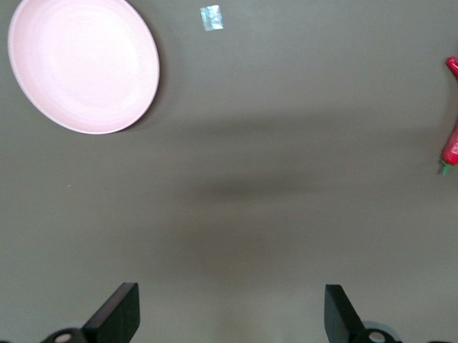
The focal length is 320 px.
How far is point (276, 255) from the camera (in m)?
0.553
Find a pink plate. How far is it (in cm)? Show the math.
Pixel: (83, 57)
Endpoints: (34, 105), (132, 7)
Size in the image = √((132 - 34)² + (105 - 7)²) = 139 px
Real size ≈ 19.7 cm
Distance from the camera = focal length · real size / size in the image = 320 · 19.7 / 139 = 45.4 cm
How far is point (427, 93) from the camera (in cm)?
46.7
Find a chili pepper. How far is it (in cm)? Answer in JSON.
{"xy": [456, 148], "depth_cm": 47.0}
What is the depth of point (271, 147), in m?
0.490
